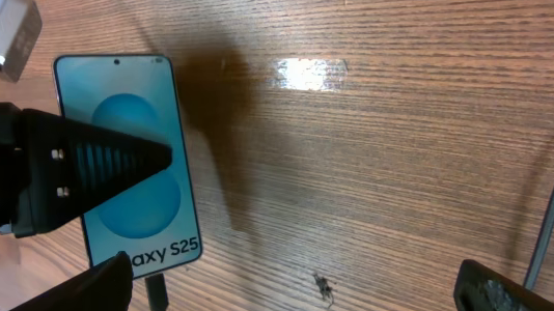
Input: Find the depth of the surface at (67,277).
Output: 42.7 centimetres
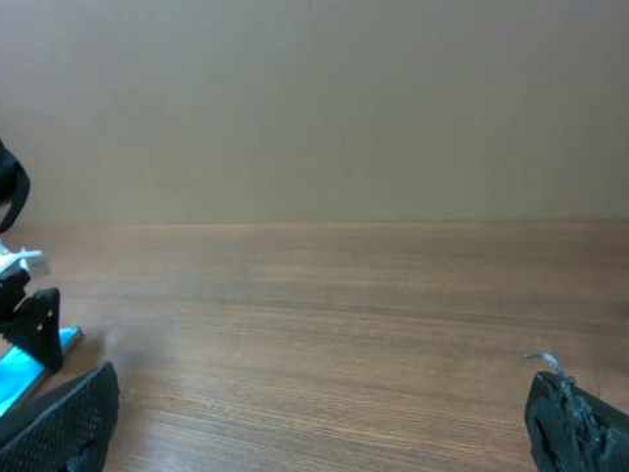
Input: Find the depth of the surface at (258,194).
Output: 68.8 centimetres
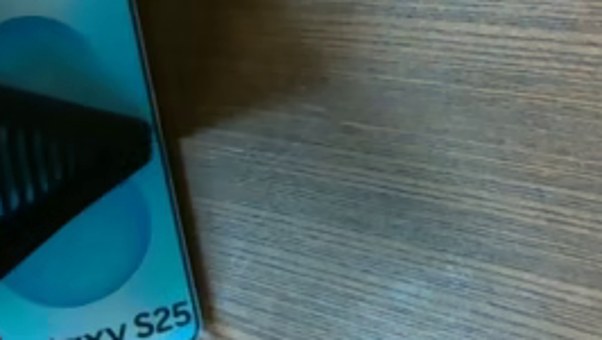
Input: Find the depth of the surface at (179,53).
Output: 24.2 centimetres
